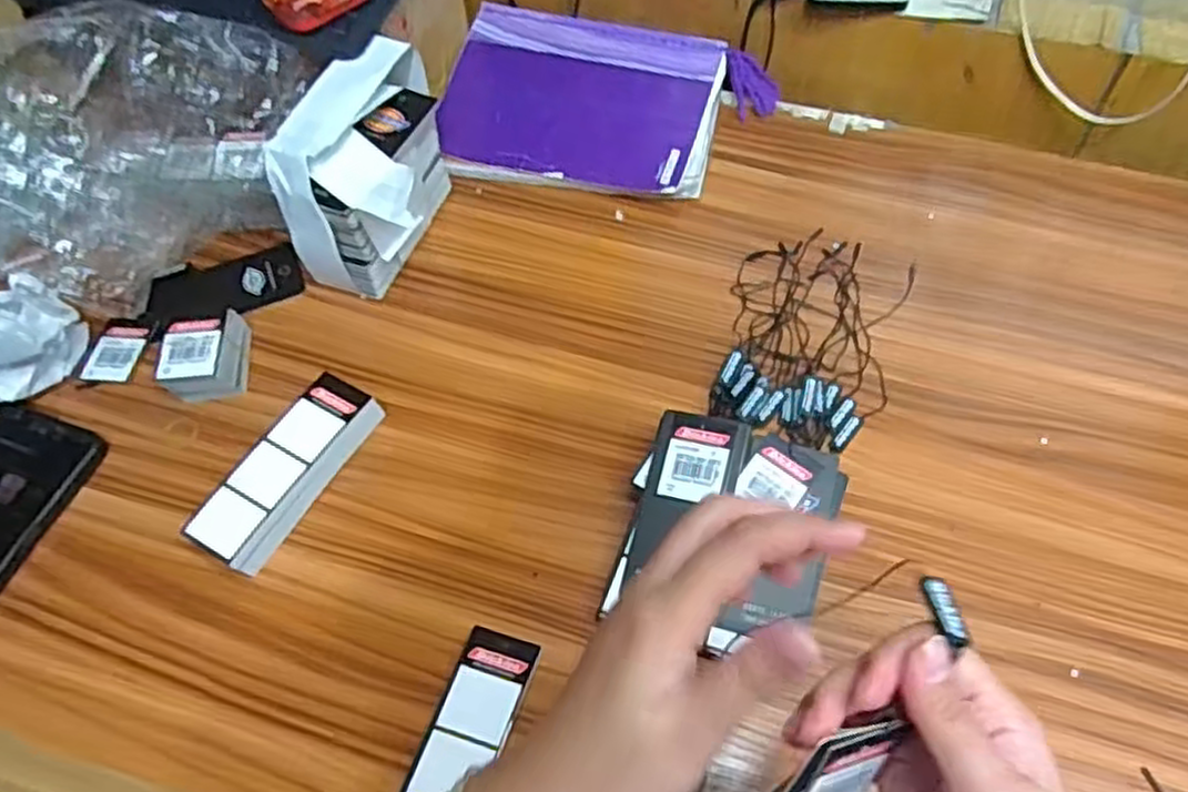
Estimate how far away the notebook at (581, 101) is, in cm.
60.7
